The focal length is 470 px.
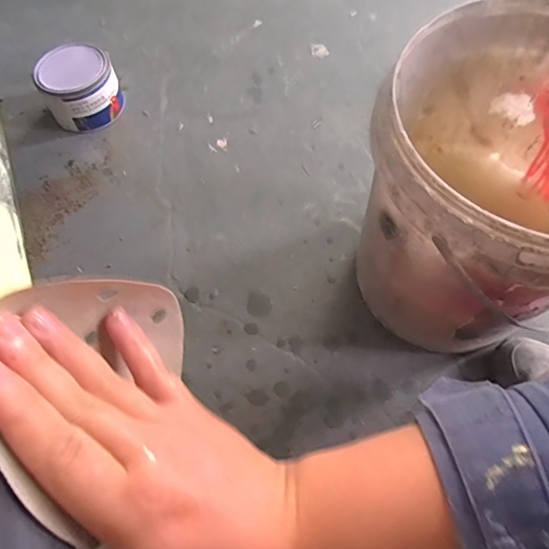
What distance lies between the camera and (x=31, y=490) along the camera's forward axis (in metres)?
0.175

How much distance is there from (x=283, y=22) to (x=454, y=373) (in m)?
0.778

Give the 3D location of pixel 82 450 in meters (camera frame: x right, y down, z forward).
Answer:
(-0.075, 0.068, 0.184)

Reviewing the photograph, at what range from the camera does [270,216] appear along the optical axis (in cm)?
78.7

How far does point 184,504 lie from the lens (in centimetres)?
19.4

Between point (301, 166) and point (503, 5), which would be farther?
point (301, 166)

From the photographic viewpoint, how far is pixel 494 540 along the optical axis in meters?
0.193

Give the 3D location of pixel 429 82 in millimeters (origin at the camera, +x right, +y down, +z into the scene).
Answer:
(180, -223, 552)

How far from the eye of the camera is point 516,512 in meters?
0.193

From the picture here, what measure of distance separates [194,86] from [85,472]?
0.858 meters

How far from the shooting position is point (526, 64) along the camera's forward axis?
0.555m

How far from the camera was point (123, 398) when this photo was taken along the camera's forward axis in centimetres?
21.9

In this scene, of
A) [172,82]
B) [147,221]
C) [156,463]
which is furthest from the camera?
[172,82]

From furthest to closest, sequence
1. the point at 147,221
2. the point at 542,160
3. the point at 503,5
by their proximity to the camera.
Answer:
the point at 147,221 → the point at 542,160 → the point at 503,5

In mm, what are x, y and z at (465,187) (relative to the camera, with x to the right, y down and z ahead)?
(285, -130, 707)

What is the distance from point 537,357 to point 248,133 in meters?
0.590

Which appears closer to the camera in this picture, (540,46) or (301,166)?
(540,46)

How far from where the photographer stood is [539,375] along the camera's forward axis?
2.013ft

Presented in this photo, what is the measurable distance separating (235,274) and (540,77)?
1.574 ft

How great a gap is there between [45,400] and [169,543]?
7.4 cm

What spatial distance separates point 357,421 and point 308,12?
0.839m

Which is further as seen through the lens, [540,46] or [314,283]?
[314,283]

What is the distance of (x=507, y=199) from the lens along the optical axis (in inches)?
26.80
